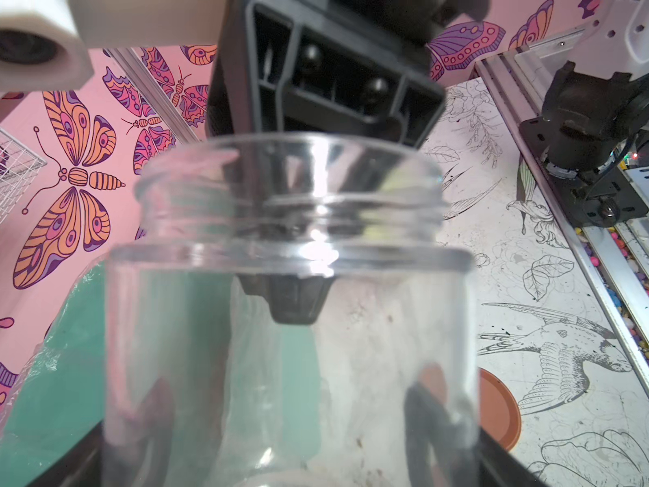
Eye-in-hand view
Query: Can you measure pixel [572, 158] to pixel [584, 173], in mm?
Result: They're about 28 mm apart.
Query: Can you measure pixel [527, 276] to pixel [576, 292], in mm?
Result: They're about 46 mm apart.
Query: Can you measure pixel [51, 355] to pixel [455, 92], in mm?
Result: They're about 757 mm apart.
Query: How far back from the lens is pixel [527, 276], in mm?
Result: Close to 396 mm.
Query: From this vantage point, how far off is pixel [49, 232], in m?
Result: Roughly 0.411 m.
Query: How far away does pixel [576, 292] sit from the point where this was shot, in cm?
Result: About 37.3 cm from the camera.
